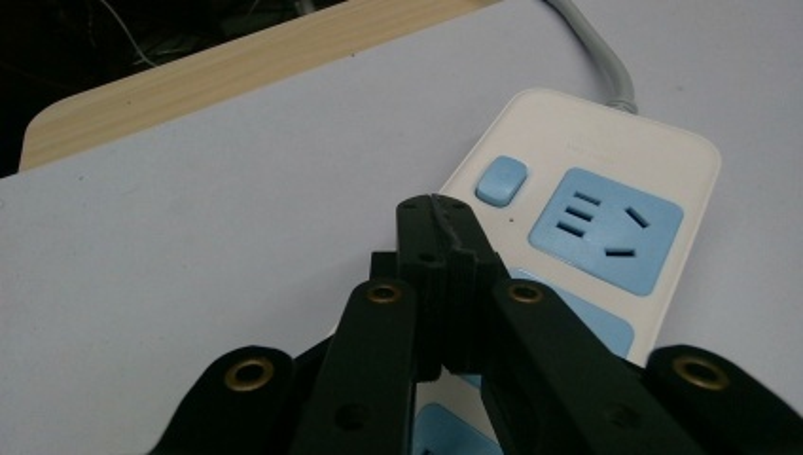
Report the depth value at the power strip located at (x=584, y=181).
Estimated at 126 millimeters.

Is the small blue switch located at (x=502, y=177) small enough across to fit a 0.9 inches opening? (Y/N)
Y

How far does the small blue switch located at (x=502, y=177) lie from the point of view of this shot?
Depth: 129 millimeters.

